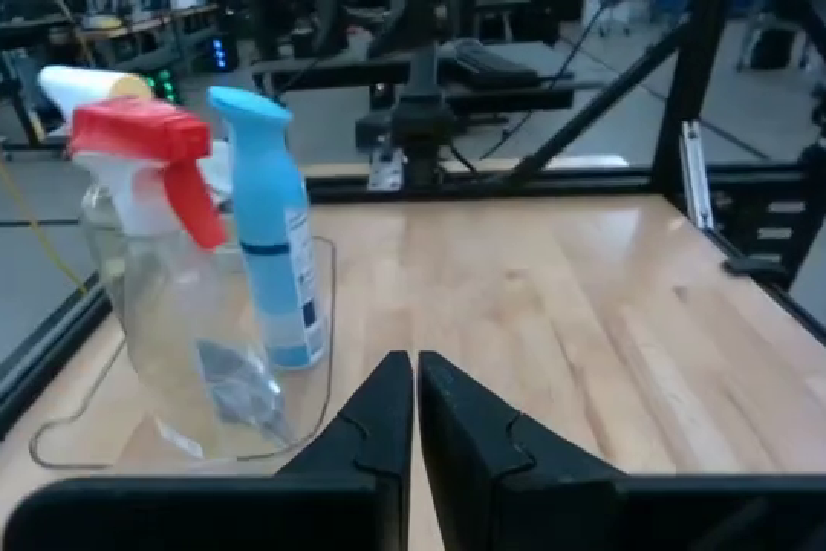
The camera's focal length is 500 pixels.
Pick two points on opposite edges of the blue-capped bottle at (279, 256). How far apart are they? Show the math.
Physical size ≈ 23.8 cm
Edge pixels: (247, 91), (301, 368)
Apparent size = √((301 - 247)² + (368 - 91)²) = 282 px
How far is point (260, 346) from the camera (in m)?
0.491
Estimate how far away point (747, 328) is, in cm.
46.8
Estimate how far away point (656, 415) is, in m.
0.388
